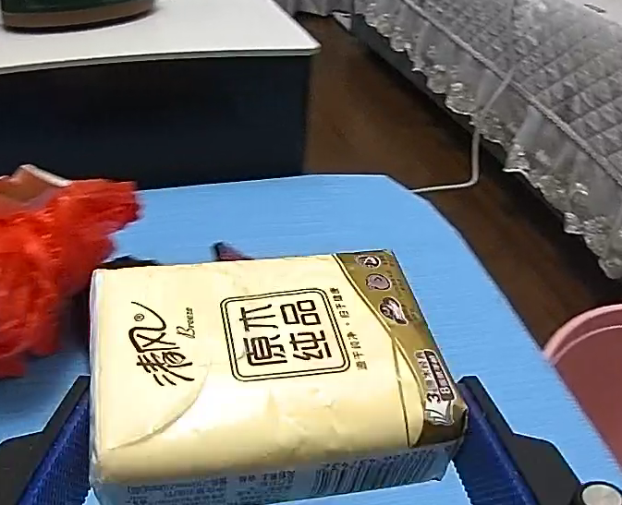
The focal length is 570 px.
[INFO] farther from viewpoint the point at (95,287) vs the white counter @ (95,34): the white counter @ (95,34)
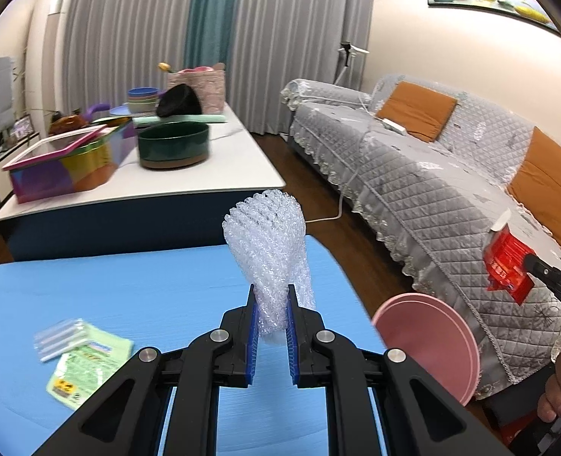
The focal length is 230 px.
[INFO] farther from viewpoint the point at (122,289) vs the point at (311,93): the point at (311,93)
